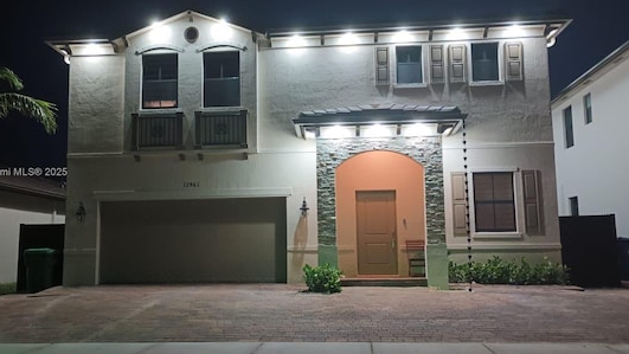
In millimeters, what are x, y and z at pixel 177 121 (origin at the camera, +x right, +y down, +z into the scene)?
(-3632, -1472, 16683)

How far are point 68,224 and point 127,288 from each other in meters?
2.70

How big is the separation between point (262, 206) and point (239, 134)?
201 cm

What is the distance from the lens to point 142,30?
16.9 metres

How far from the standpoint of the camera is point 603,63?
61.7 ft

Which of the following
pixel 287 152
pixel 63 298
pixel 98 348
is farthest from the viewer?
pixel 287 152

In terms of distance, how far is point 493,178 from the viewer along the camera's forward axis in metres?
16.3

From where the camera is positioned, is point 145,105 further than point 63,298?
Yes

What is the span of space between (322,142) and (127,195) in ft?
17.9

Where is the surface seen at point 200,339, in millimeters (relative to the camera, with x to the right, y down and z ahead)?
(-1691, 2411, 9414)

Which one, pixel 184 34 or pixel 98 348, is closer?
pixel 98 348

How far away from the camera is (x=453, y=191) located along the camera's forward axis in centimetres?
1610

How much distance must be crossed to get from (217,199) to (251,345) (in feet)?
27.3

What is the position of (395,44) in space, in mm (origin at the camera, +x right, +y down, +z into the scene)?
(2097, -3461, 16629)

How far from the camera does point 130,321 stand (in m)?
10.9

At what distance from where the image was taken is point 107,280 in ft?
55.6

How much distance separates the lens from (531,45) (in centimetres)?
1652

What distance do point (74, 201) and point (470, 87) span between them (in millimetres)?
10939

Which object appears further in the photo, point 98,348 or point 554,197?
point 554,197

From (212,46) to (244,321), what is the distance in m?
8.66

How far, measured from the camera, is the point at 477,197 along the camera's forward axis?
16.3 meters

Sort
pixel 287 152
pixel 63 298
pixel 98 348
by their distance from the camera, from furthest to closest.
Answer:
pixel 287 152
pixel 63 298
pixel 98 348

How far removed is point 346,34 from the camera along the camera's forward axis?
1653cm
